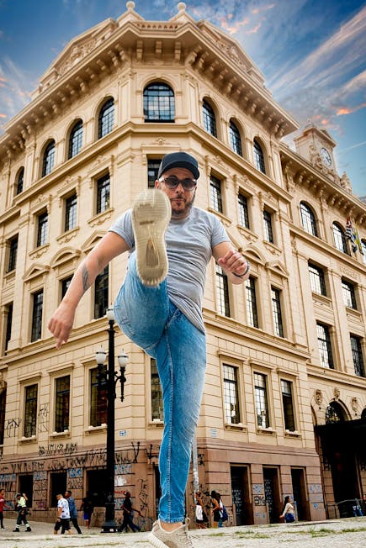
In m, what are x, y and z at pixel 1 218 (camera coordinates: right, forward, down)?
(-10.23, 29.90, -3.10)

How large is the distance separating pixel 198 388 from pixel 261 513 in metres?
19.7

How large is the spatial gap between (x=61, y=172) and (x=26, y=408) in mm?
11215

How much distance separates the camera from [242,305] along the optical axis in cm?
2341

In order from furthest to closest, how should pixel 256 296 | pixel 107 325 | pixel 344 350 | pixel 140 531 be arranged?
pixel 344 350 > pixel 256 296 > pixel 107 325 > pixel 140 531

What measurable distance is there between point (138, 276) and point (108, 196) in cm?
2128

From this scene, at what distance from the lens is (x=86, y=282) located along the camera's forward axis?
314 cm

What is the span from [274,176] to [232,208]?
5.52m

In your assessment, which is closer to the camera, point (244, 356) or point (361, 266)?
point (244, 356)

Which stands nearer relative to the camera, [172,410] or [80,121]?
[172,410]

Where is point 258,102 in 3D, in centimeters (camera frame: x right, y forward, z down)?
(396, 2799, -897)

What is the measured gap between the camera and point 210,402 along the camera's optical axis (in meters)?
19.9

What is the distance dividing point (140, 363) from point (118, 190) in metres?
7.55

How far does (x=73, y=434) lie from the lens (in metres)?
21.1

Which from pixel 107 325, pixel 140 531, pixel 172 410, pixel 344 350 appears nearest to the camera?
pixel 172 410

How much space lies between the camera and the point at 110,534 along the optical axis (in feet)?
45.9

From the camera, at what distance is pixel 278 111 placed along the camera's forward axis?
28.7 meters

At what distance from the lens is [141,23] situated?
24561 mm

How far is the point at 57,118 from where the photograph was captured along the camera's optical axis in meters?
27.8

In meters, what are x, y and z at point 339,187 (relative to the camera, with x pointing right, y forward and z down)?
(10.09, 34.63, -5.62)

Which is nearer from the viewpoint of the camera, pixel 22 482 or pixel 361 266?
pixel 22 482

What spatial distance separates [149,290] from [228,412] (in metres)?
19.1

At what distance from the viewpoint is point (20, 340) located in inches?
995
